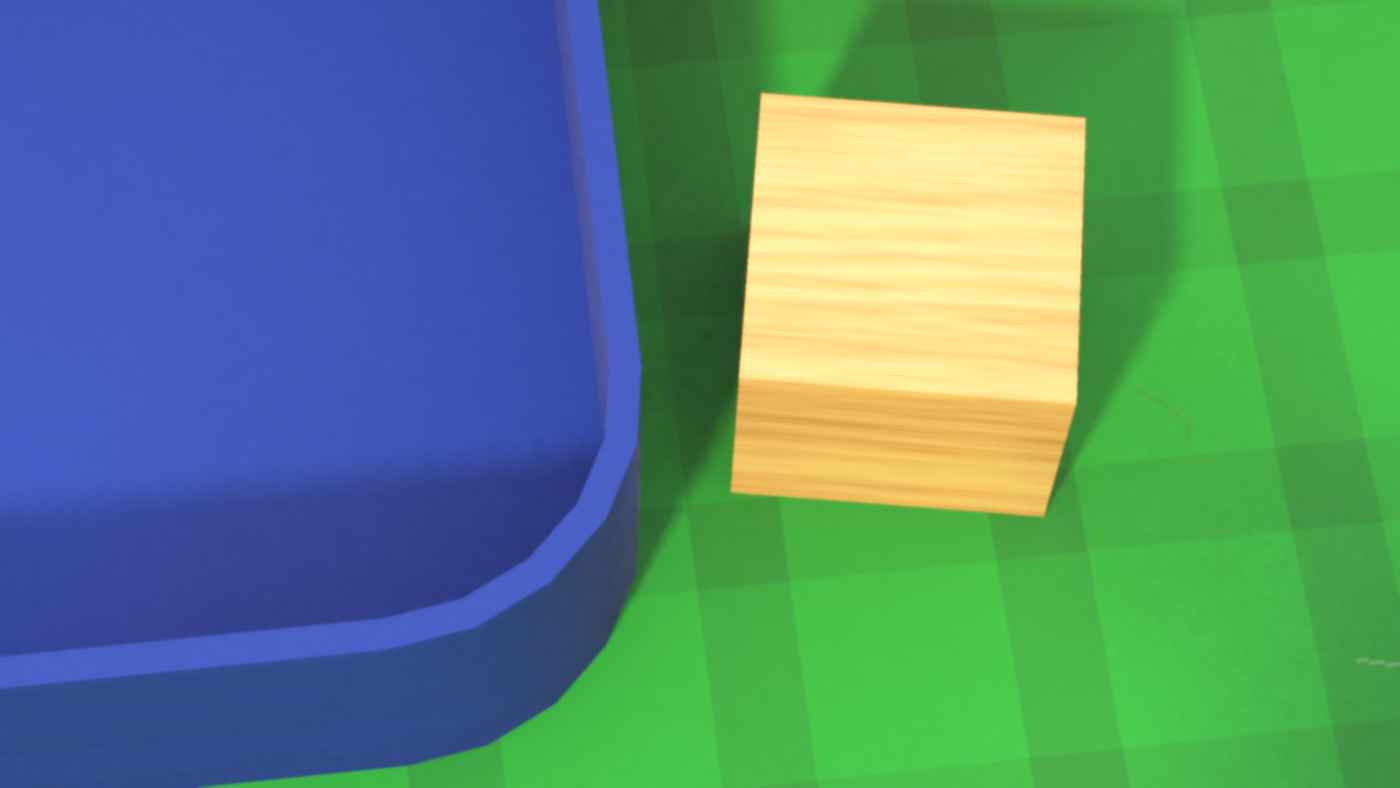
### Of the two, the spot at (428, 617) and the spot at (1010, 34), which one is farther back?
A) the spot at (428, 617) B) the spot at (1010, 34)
B)

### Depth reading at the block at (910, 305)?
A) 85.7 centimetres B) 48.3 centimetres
B)

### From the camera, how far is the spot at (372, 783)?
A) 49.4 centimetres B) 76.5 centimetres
A)

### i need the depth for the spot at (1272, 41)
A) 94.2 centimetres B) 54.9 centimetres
B)

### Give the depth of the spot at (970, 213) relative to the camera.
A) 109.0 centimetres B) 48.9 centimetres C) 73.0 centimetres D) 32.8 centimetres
B)

